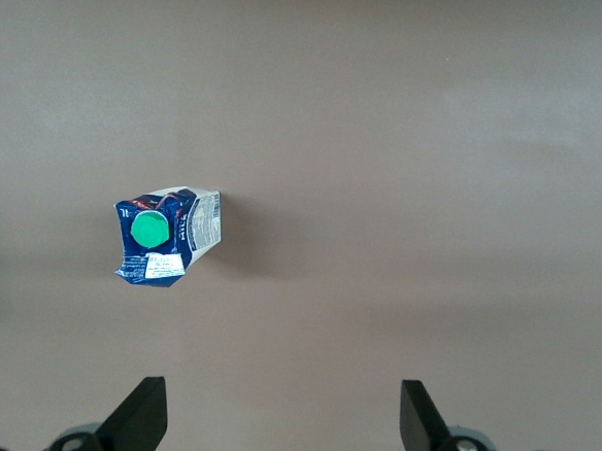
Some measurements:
The distance from the fingertips to the green cap @ (149, 230) is 24 centimetres.
